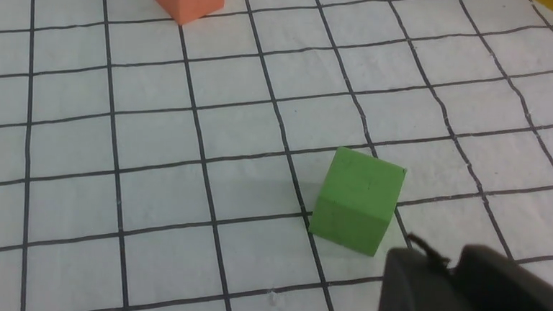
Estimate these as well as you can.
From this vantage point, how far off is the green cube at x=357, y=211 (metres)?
Around 0.305 m
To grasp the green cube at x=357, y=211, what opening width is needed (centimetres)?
Around 3.5 cm
